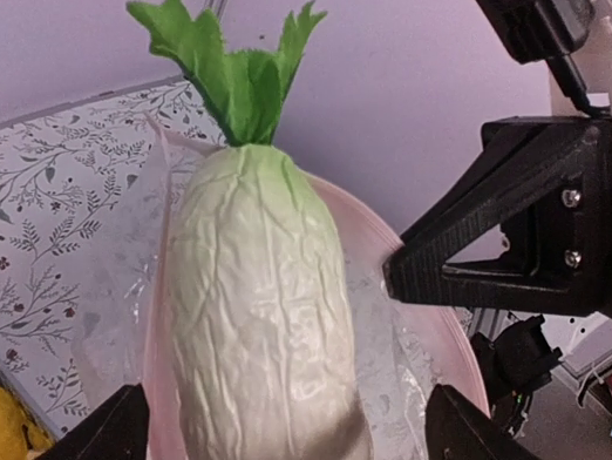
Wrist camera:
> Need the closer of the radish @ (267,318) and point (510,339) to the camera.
radish @ (267,318)
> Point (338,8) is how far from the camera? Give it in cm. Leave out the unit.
59.6
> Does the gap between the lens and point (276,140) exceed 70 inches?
No
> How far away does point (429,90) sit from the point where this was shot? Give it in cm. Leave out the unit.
57.9
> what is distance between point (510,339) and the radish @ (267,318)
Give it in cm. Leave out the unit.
44.6
